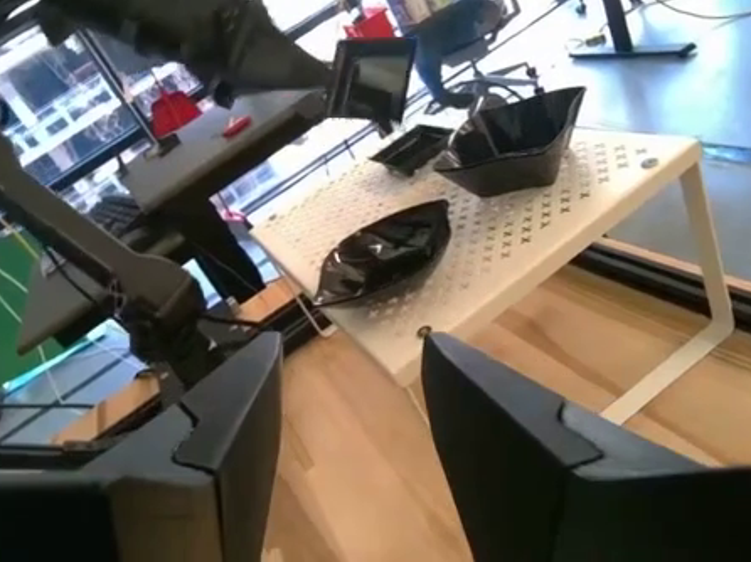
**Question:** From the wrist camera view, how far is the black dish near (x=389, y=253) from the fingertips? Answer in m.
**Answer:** roughly 0.234 m

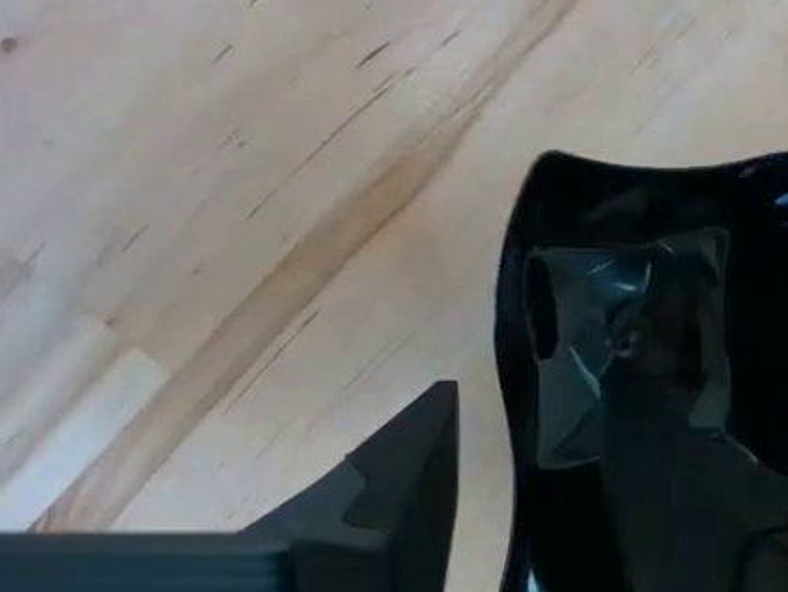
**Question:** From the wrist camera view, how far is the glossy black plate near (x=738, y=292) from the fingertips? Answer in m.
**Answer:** roughly 0.049 m

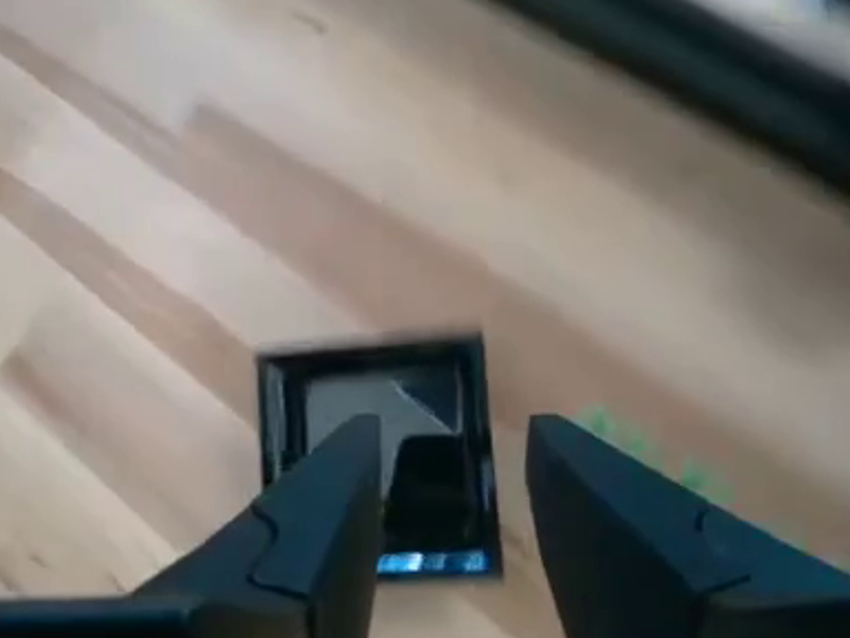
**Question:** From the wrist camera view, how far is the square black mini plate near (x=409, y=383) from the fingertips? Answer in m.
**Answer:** roughly 0.082 m

